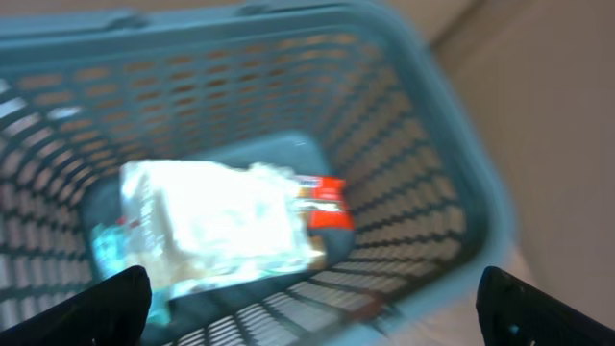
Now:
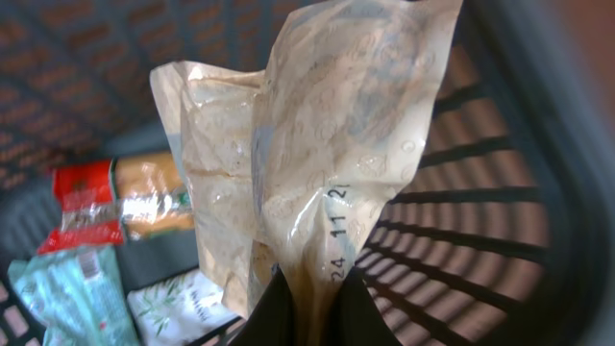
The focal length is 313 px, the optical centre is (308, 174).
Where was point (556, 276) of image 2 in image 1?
[470, 242]
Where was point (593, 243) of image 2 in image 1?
[487, 221]
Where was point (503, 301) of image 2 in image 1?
[442, 261]
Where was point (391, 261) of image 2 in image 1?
[374, 265]
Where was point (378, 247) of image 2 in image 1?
[364, 261]
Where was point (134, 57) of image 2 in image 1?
[230, 100]
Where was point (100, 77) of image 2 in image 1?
[207, 107]
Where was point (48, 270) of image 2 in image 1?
[118, 237]
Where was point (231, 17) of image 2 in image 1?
[290, 89]
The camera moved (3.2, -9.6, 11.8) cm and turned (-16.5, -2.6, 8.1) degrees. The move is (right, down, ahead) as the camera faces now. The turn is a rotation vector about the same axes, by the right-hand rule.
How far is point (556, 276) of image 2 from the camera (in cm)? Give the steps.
Match in image 1: (470, 242)
Lens distortion: small
Without the rotation = (470, 242) rotated by (16.5, 2.6, -8.1) degrees = (488, 127)
Parallax in y = 127 − 276 = -149 px
Pixels from centre = 127 − 174 = -47 px
Depth = (focal length × move down − pixels from centre × move ahead) / parallax = (313 × (-9.6) − (-47) × 11.8) / (-149) = (-3004.8 − (-554.6)) / (-149) = -2450.2 / (-149) = 16.4 cm
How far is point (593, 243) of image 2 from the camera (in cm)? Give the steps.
Match in image 1: (487, 221)
Lens distortion: small
Without the rotation = (487, 221) rotated by (16.5, 2.6, -8.1) degrees = (507, 103)
Parallax in y = 103 − 243 = -140 px
Pixels from centre = 103 − 174 = -71 px
Depth = (focal length × move down − pixels from centre × move ahead) / parallax = (313 × (-9.6) − (-71) × 11.8) / (-140) = (-3004.8 − (-837.8)) / (-140) = -2167 / (-140) = 15.5 cm
